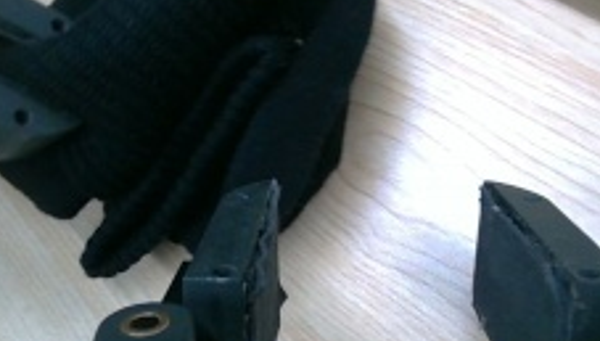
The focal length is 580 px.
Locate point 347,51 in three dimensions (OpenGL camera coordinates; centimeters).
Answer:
(1.2, 2.8, -13.8)

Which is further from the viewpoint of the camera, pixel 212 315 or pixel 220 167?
pixel 220 167

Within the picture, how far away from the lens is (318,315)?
13.6 cm

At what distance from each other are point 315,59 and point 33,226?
0.102 metres

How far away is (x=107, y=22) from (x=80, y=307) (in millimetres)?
79

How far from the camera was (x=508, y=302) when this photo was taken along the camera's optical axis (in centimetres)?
8.7

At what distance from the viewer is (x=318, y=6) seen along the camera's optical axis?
14.4 centimetres

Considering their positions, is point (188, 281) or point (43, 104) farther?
point (43, 104)

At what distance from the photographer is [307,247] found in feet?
0.470

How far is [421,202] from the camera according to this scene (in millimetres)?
138

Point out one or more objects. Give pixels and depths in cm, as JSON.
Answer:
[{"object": "sock", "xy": [207, 19], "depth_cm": 13.3}]

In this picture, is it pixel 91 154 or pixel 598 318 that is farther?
pixel 91 154

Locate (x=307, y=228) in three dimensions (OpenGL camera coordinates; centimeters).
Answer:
(0.2, -1.5, -14.5)

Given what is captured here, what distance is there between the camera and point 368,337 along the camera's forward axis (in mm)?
130

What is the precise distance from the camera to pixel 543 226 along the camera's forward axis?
0.083m

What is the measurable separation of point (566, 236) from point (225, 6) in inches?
3.58

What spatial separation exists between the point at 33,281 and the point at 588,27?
165mm

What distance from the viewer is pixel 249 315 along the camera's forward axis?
0.235 feet
